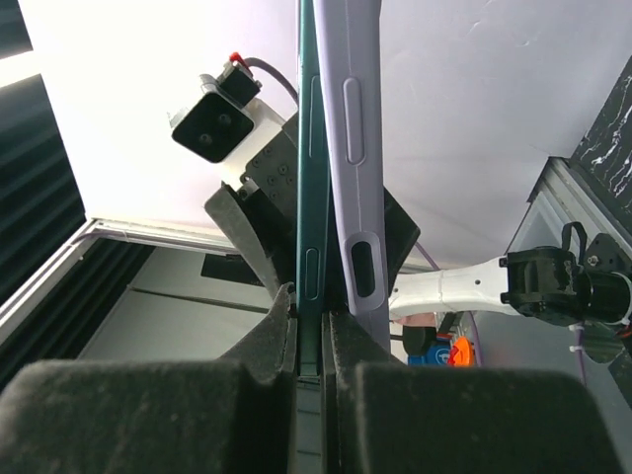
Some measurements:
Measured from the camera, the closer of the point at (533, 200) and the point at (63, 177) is the point at (533, 200).
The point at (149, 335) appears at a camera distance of 3.18 meters.
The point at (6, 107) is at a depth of 2.29 meters.
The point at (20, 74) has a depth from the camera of 2.26 meters.
